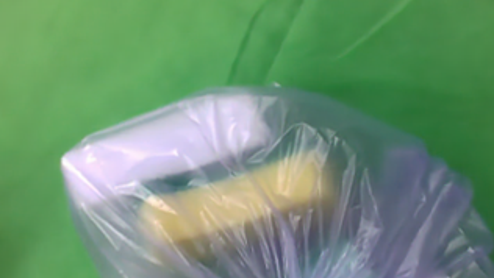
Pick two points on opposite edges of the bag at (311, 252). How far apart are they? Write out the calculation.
Real size ≈ 19.6 cm
Edges: (88, 245), (488, 259)
Size in the image = sqrt((488 - 88)^2 + (259 - 245)^2) = 400 px
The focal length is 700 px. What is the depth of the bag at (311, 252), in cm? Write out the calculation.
Depth = focal length * real size / size in the image = 700 * 19.6 / 400 = 34.3 cm
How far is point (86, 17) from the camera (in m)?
0.419
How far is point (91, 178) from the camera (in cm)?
33.8
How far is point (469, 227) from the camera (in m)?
0.351
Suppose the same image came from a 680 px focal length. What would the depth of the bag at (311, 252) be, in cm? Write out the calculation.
Depth = focal length * real size / size in the image = 680 * 19.6 / 400 = 33.3 cm
